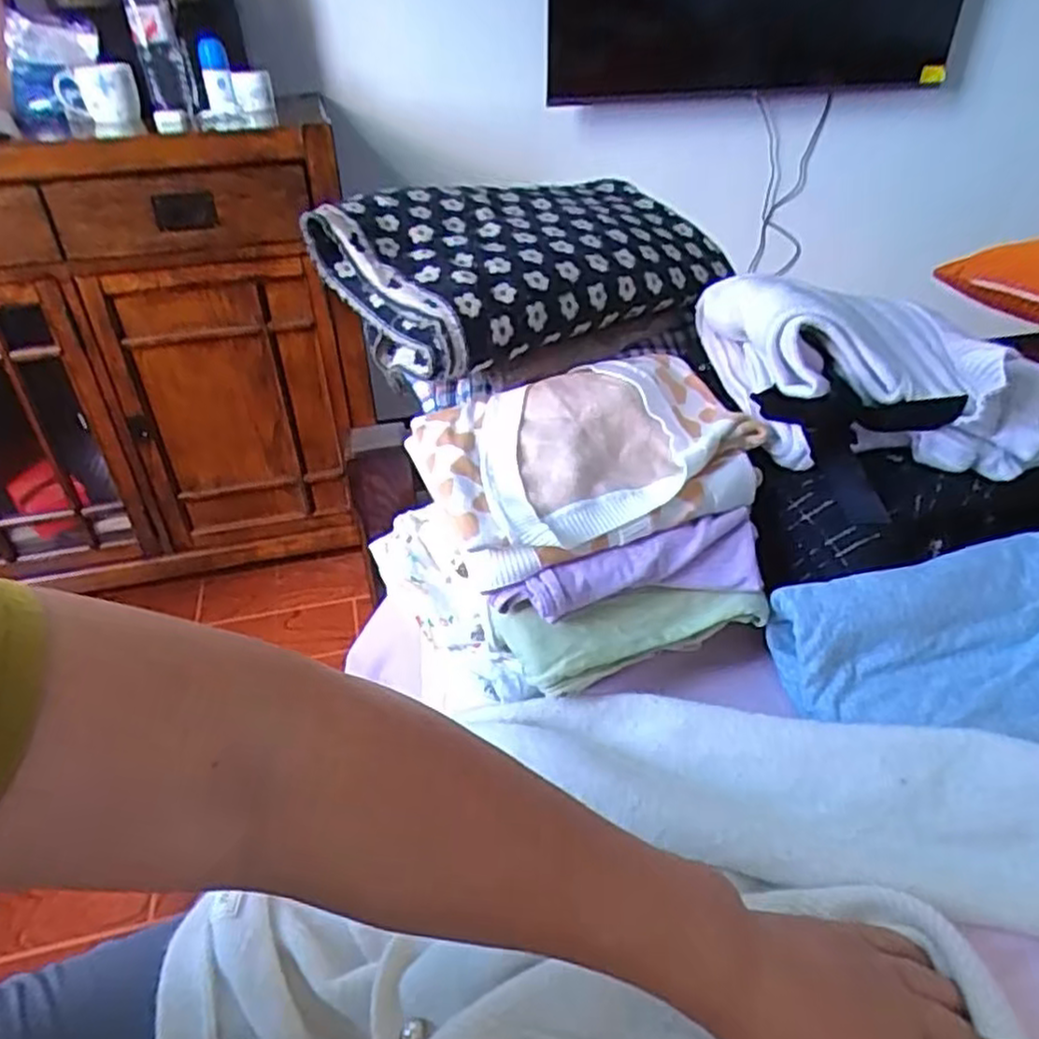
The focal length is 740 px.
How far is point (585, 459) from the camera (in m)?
0.50
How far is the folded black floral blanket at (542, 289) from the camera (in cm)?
62.8
